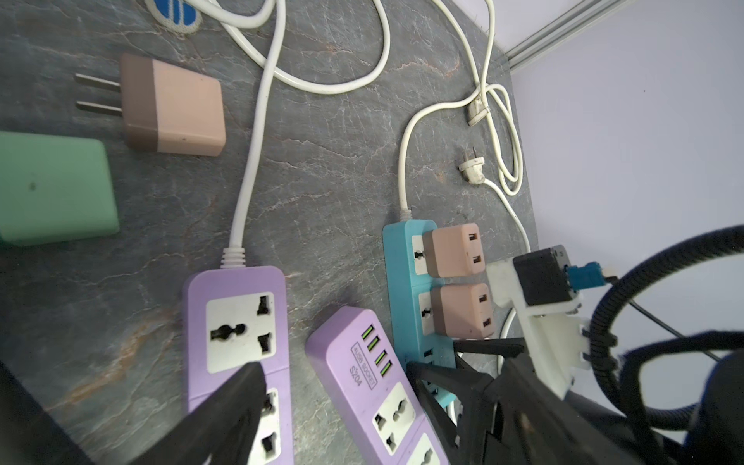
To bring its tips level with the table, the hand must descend 11.2 cm.
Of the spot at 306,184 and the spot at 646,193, the spot at 306,184 is lower.
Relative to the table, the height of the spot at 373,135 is 0.0 cm.
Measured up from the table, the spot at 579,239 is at 5.2 cm.
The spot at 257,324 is 3.0 cm above the table.
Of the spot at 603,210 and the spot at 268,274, the spot at 268,274 is lower.
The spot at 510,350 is 8.2 cm above the table.
